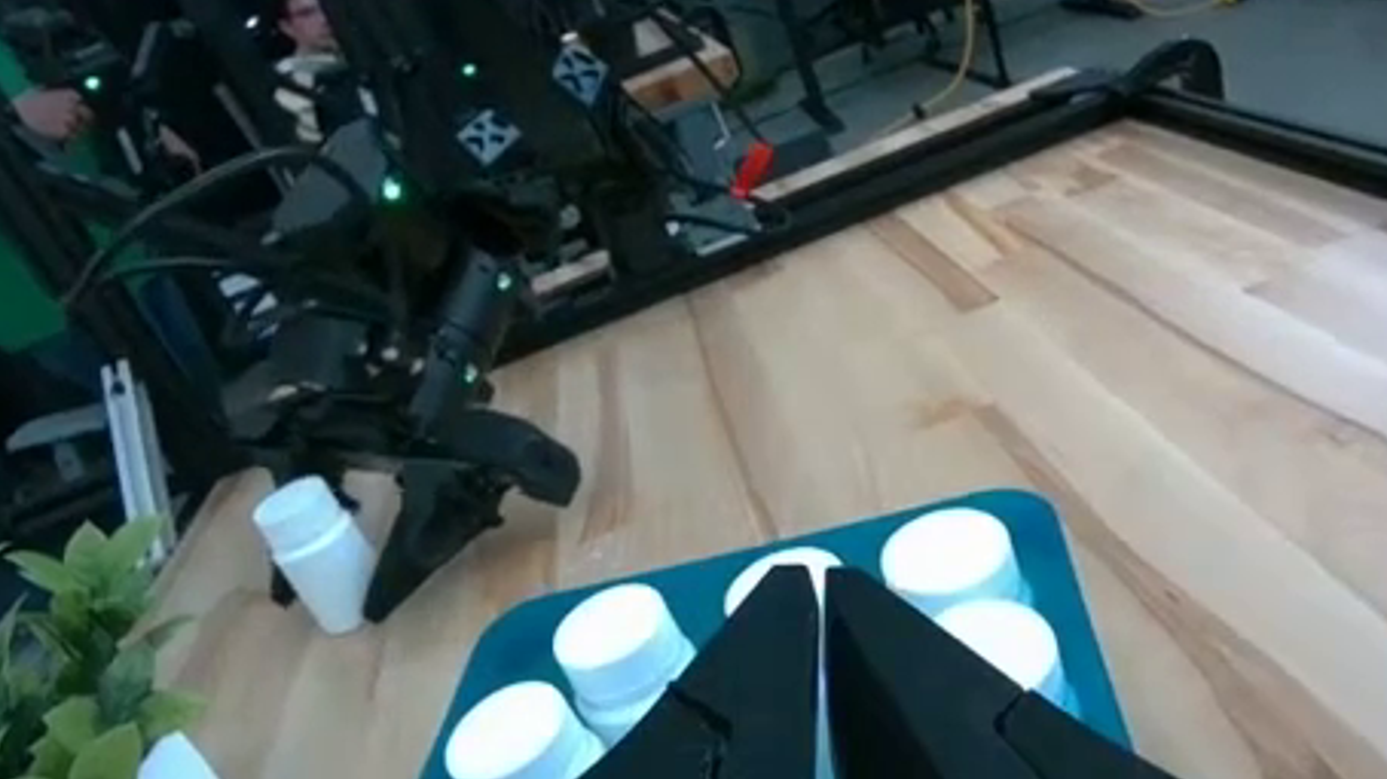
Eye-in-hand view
need width of the bottle located at (325, 557)
I need it in centimeters. No need to be exact.
~4 cm
Say the depth of the pale round cap located at (621, 649). I need it in centimeters. No need to be exact.
~28 cm
Could you estimate how far the white cap located at (520, 749) is from the camera? I need it in centimeters. No need to be exact.
~26 cm
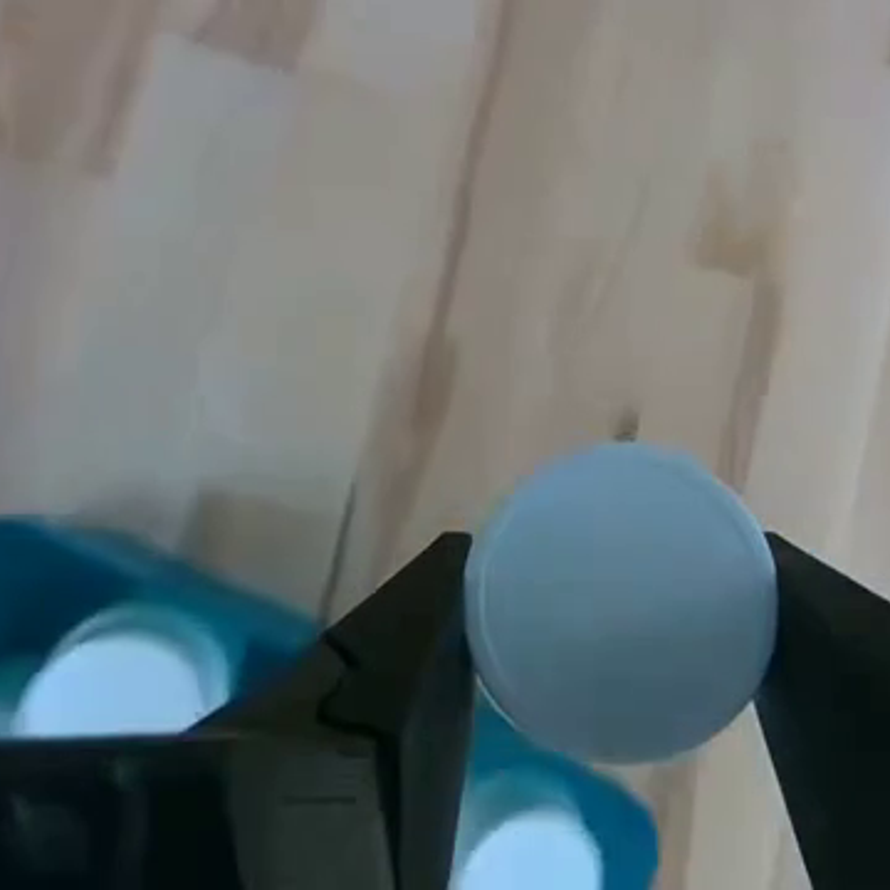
need width of the white cap located at (621, 592)
I need it in centimeters. No need to be exact.
~3 cm
Say the depth of the white cap located at (621, 592). I need it in centimeters. No need to be exact.
~9 cm
